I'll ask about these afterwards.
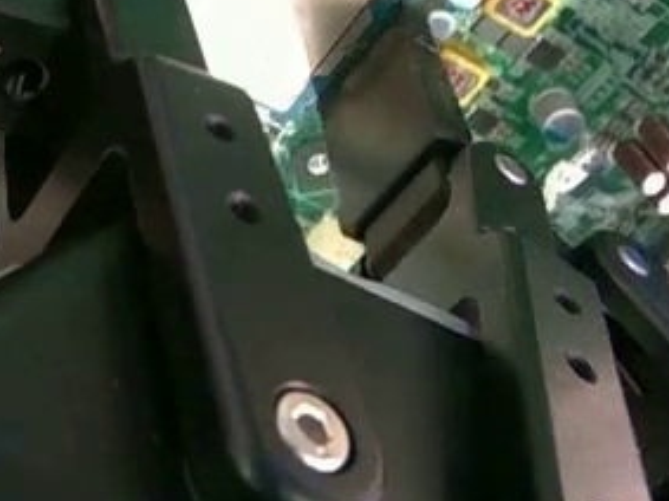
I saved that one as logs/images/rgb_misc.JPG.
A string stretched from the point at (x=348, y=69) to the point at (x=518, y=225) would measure 5.5 cm.
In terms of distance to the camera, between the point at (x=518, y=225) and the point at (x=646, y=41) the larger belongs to the point at (x=646, y=41).
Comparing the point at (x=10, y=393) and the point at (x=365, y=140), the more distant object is the point at (x=365, y=140).
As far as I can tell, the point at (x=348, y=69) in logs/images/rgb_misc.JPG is 16.5 cm from the camera.
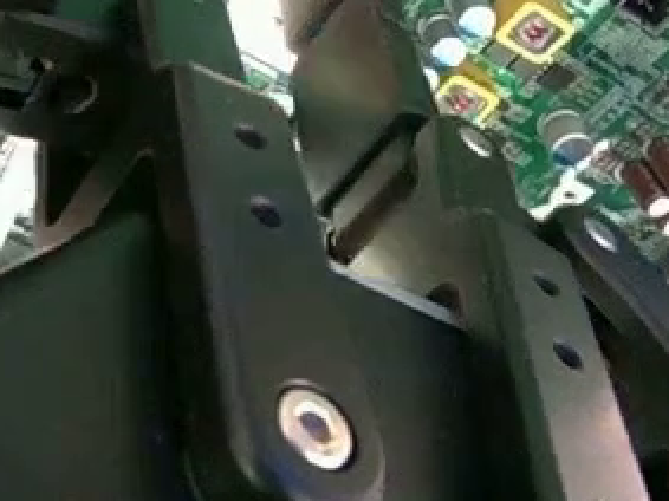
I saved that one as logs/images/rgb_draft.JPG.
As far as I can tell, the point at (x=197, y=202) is 7.9 cm from the camera.
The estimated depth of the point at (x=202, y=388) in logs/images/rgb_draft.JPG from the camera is 6.9 cm.
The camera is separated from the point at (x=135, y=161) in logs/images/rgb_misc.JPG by 8.6 cm.
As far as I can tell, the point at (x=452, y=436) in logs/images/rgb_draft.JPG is 8.7 cm from the camera.
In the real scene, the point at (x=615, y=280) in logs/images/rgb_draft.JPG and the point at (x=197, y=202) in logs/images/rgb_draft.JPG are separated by 6.4 cm, point to point.
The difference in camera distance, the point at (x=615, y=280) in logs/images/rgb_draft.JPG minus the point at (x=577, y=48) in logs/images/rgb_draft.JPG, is -5.4 cm.
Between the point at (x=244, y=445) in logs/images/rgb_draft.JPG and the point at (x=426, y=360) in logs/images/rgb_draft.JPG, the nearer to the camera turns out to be the point at (x=244, y=445) in logs/images/rgb_draft.JPG.
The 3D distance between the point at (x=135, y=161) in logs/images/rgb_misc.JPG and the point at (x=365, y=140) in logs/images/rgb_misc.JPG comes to 7.1 cm.
